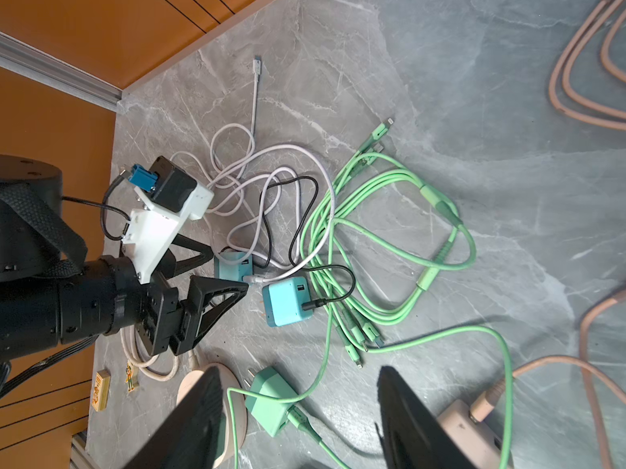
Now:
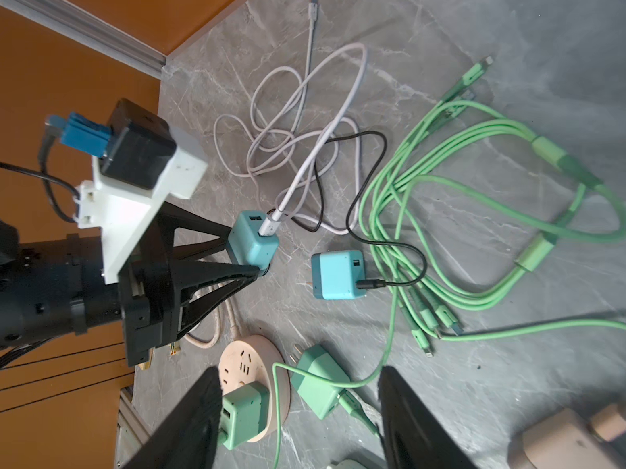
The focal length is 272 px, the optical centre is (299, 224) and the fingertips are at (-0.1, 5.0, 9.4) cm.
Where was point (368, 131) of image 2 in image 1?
[303, 176]
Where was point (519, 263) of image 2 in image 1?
[418, 284]
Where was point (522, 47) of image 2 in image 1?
[413, 113]
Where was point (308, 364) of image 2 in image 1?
[260, 385]
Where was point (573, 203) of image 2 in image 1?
[451, 236]
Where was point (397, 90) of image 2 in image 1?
[326, 140]
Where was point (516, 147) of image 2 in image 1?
[413, 191]
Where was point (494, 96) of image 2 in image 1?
[397, 150]
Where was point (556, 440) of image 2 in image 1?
[446, 426]
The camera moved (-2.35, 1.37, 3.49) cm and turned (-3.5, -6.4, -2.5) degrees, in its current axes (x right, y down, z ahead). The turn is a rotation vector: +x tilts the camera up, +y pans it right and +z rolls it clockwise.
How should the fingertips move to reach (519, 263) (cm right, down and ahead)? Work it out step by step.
Match in image 1: (418, 284)
Lens distortion: small
Corrected for the turn = (418, 284) rotated by (3.5, 6.4, 2.5) degrees = (452, 276)
Parallax in x = 452 − 519 = -67 px
Pixels from centre = 452 − 299 = 153 px
Depth = (focal length × move right − pixels from centre × move ahead) / parallax = (272 × (-2.35) − 153 × 3.49) / (-67) = (-639.2 − 533.97) / (-67) = -1173.17 / (-67) = 17.5 cm
Right of the camera = (x − centre x) × depth / focal length = (519 − 299) × 17.5 / 272 = 14.2 cm
Down from the camera = (y − centre y) × depth / focal length = (263 − 224) × 17.5 / 272 = 2.5 cm
From the fingertips = (right, down, depth) − fingertips = (14.2, 2.5, 17.5) − (-0.1, 5.0, 9.4) = (14.3, -2.5, 8.1) cm
Between the fingers? no
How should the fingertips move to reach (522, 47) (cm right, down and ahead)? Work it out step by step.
Match in image 1: (413, 113)
Lens distortion: small
Corrected for the turn = (413, 113) rotated by (3.5, 6.4, 2.5) degrees = (460, 92)
Parallax in x = 460 − 522 = -62 px
Pixels from centre = 460 − 299 = 161 px
Depth = (focal length × move right − pixels from centre × move ahead) / parallax = (272 × (-2.35) − 161 × 3.49) / (-62) = (-639.2 − 561.89) / (-62) = -1201.09 / (-62) = 19.4 cm
Right of the camera ≈ 16.0 cm
Down from the camera ≈ -11.8 cm
From the fingertips = (right, down, depth) − fingertips = (16.0, -11.8, 19.4) − (-0.1, 5.0, 9.4) = (16.1, -16.8, 10.0) cm
Between the fingers? no
